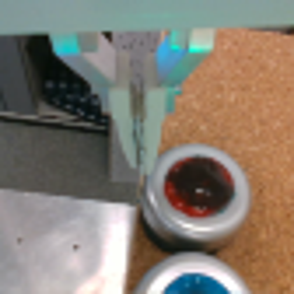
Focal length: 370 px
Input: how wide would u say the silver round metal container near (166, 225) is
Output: approximately 6 cm
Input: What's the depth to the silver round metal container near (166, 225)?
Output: approximately 22 cm
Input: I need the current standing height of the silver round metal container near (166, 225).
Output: approximately 4 cm
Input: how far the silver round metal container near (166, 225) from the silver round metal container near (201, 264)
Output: approximately 3 cm
